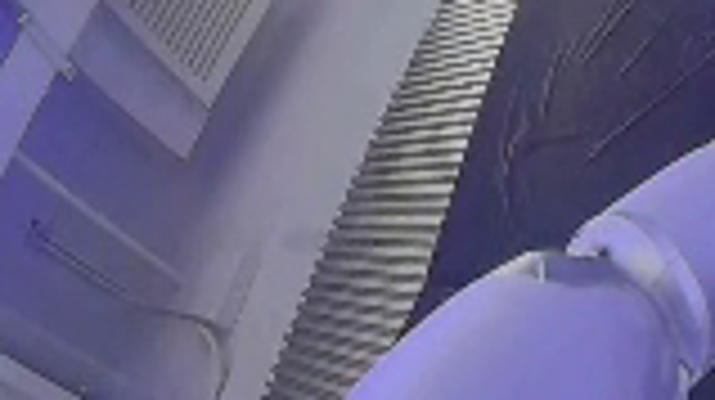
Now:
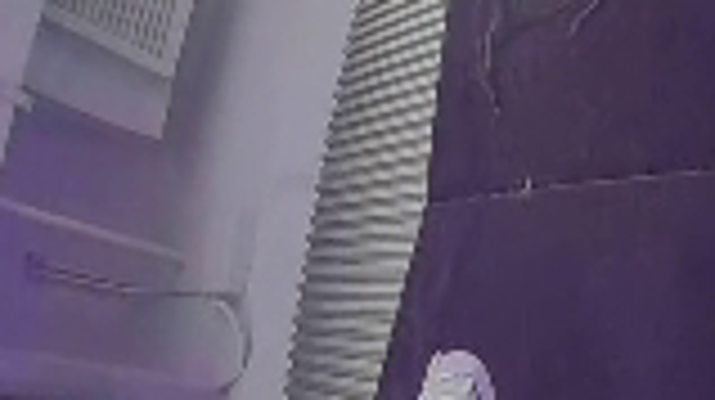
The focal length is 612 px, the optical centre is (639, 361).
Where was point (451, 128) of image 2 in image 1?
[461, 221]
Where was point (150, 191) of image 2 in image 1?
[165, 204]
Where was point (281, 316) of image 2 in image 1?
[262, 365]
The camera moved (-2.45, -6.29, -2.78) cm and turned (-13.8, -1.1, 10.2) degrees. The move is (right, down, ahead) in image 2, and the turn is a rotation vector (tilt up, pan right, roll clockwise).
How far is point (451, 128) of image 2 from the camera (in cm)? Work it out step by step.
In image 1: (461, 221)
Lens distortion: too large to triangulate
Depth by eye ≈ 113.7 cm
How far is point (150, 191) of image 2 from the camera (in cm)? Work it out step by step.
In image 1: (165, 204)
Lens distortion: too large to triangulate
Depth by eye ≈ 136.5 cm
